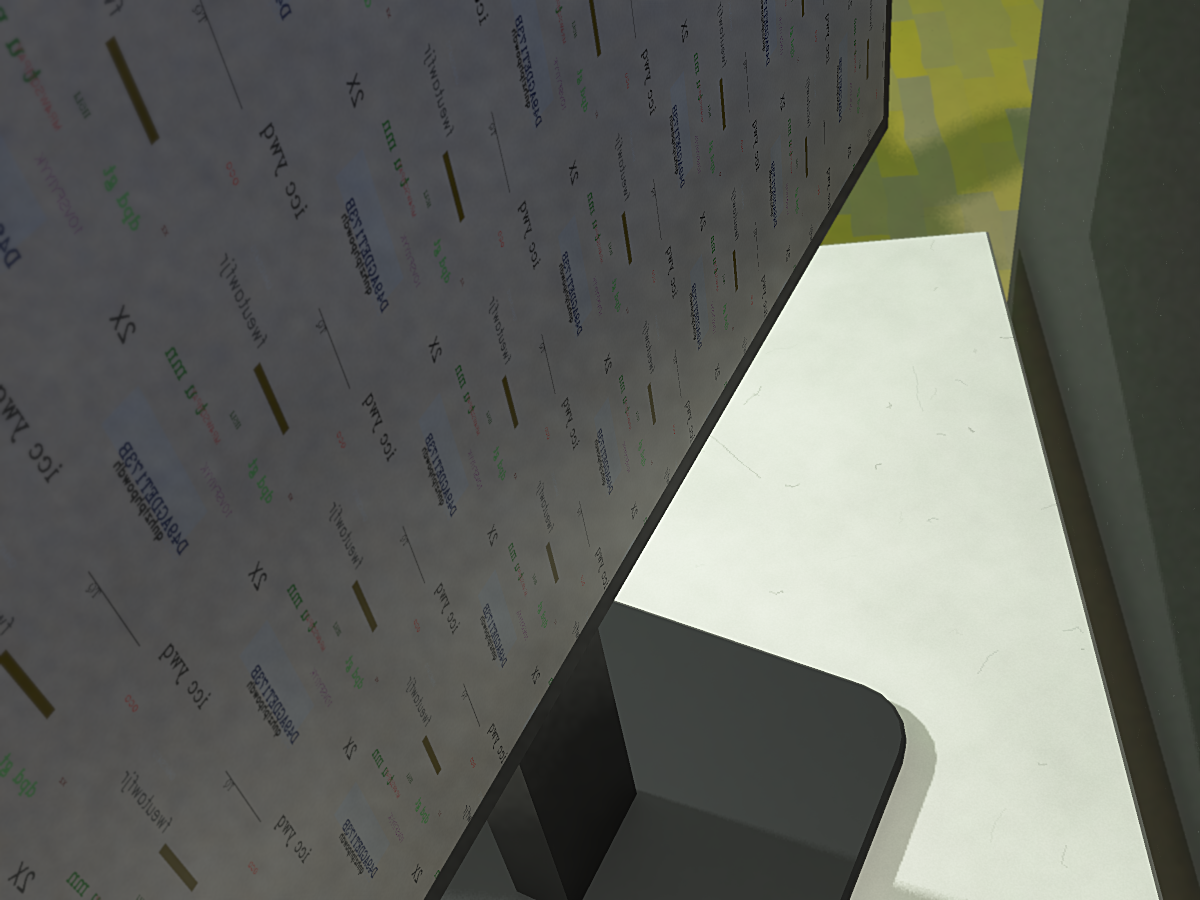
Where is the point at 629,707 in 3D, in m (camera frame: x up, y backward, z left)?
(-0.108, -0.565, -0.012)

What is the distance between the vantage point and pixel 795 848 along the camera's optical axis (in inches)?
20.23

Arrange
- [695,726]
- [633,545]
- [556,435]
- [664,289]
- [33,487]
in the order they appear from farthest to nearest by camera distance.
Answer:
[695,726] > [633,545] > [664,289] > [556,435] > [33,487]

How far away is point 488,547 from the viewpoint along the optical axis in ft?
1.118

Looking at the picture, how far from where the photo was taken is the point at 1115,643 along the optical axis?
0.606 metres

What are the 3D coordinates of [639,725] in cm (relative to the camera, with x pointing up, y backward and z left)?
(-11.4, -55.8, -1.6)

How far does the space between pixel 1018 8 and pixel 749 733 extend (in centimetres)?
210.8

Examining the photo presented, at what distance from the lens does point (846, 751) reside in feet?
1.765

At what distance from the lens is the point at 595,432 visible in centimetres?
38.2

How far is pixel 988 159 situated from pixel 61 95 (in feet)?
6.710

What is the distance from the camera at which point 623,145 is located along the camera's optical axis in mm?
350

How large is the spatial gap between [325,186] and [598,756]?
29.3cm

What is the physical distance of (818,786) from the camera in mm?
530

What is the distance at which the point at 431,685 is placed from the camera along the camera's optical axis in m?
0.332

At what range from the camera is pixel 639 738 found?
55.4 cm

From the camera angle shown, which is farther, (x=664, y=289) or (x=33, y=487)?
(x=664, y=289)

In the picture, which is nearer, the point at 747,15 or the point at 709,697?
the point at 747,15

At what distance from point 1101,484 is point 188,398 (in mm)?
487

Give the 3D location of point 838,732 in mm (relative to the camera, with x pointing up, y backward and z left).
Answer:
(-114, -544, -96)

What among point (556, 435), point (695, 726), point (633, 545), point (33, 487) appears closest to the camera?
point (33, 487)

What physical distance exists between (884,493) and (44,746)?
1.559ft

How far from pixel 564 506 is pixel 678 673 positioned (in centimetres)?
21.6
